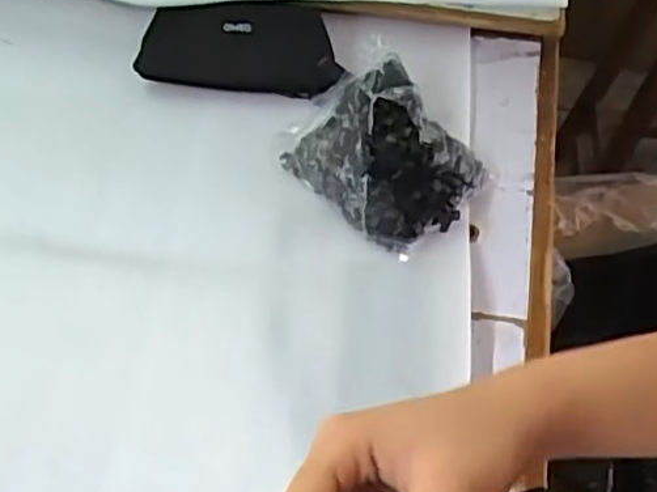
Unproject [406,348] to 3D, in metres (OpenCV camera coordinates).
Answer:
(0.061, 0.080, 0.609)

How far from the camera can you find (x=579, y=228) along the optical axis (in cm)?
86.3

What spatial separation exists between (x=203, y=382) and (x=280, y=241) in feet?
0.447

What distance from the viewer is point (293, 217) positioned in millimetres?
673

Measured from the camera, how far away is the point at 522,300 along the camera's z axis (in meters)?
0.646

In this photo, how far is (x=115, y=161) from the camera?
718 mm

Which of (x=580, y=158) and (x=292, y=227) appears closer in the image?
(x=292, y=227)

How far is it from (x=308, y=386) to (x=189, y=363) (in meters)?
0.092

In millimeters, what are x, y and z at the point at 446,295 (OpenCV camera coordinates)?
(95, 39, 628)

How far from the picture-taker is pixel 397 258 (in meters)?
0.629

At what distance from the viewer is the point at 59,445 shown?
0.573m

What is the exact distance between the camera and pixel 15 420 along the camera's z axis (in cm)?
57.4

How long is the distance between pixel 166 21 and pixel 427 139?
0.286m

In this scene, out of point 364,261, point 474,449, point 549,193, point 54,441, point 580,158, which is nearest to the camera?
point 474,449

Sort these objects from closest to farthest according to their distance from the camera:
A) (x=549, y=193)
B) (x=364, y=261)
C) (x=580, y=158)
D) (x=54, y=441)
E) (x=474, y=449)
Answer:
(x=474, y=449), (x=54, y=441), (x=364, y=261), (x=549, y=193), (x=580, y=158)

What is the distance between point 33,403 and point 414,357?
0.287 m

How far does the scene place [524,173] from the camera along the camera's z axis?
0.701 metres

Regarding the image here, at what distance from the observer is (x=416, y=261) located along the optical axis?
0.629 m

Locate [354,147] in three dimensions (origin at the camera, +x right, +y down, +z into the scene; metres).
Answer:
(0.021, -0.081, 0.642)

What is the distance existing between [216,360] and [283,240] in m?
0.120

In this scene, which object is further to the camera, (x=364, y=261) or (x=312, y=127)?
(x=312, y=127)

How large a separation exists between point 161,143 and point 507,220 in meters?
0.323

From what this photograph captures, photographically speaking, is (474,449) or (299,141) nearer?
(474,449)
